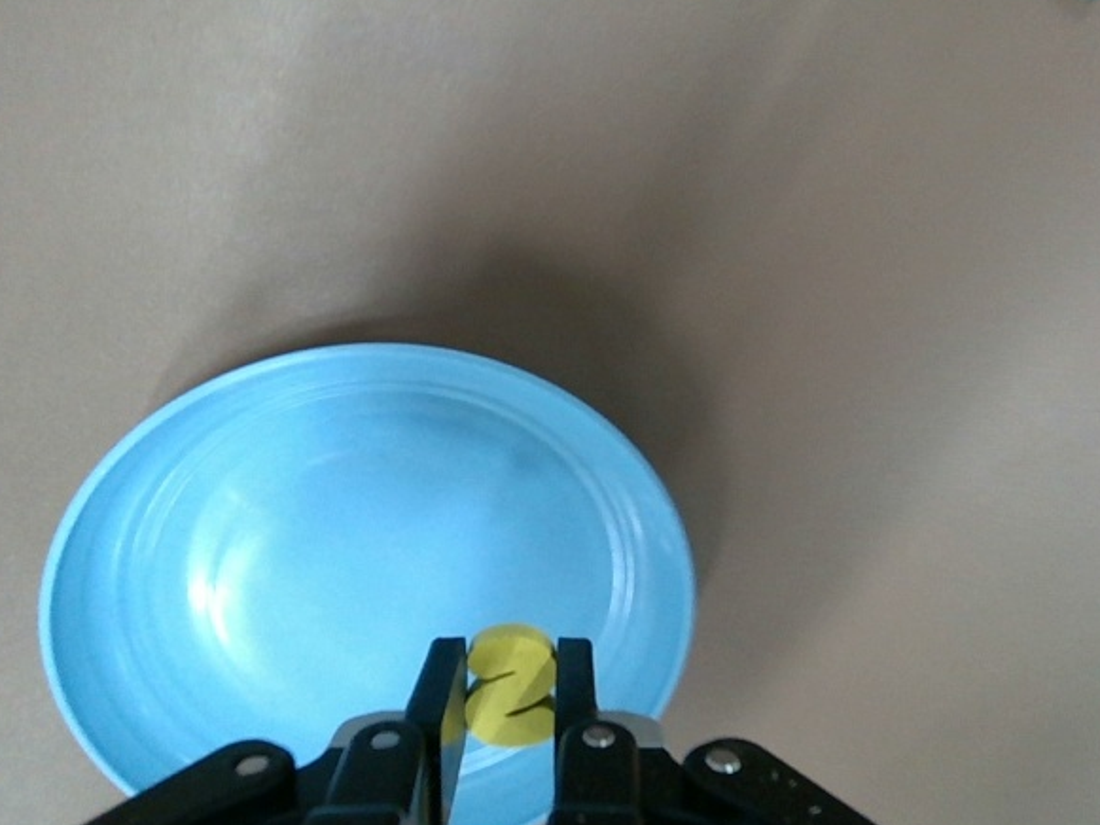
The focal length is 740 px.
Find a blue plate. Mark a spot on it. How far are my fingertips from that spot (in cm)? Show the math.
Where the fingertips would meet: at (508, 680), depth: about 16.4 cm
Blue plate: at (336, 508), depth: about 22.8 cm
Forward = object depth - fingertip depth = 22.8 - 16.4 = 6.4 cm
Right of the fingertips: about -5.8 cm
Down from the fingertips: about -3.0 cm
Distance = sqrt(forward^2 + right^2 + down^2) = sqrt(6.4^2 + (-5.8)^2 + (-3.0)^2) = 9.1 cm
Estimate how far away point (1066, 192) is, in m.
0.239
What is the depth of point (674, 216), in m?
0.221
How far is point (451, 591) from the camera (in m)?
0.244
